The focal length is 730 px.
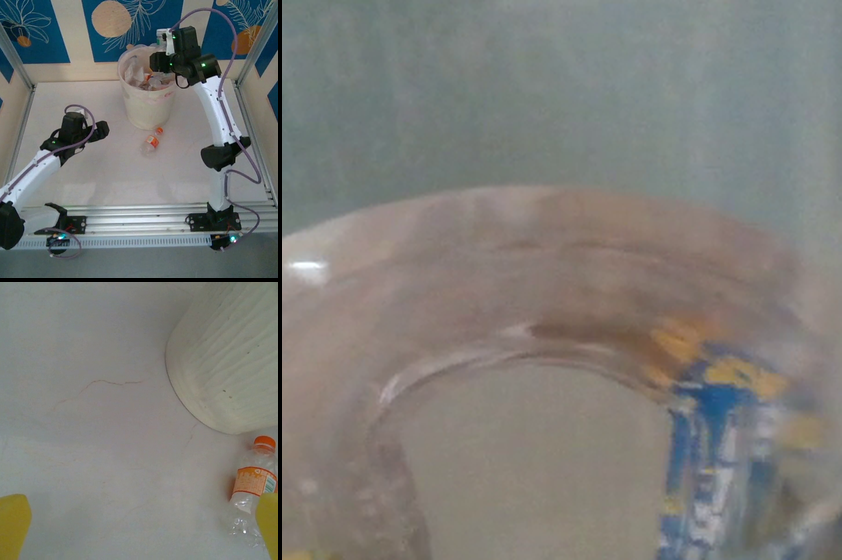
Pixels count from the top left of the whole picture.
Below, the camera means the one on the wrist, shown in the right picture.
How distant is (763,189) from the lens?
0.707ft

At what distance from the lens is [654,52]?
21.6 cm

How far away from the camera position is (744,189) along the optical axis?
0.706 ft

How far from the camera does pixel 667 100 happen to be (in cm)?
21.6

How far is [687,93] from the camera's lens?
8.52 inches

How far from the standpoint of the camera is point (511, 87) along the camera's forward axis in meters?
0.22

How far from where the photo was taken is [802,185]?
0.705 feet

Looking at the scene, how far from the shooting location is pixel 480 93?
0.712 ft
